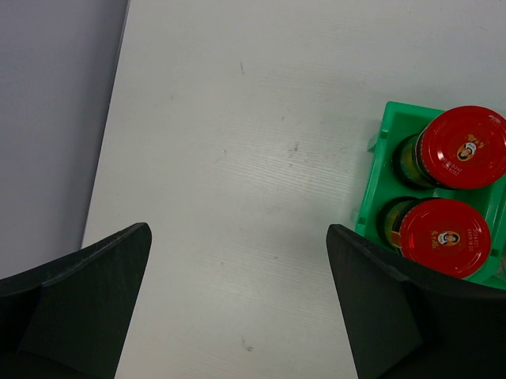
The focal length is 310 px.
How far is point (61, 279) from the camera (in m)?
0.081
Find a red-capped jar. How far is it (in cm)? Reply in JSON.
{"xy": [459, 151], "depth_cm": 23.9}
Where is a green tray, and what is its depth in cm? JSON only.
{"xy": [405, 120], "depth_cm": 30.7}
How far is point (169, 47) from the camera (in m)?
0.445
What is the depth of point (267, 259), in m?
0.412
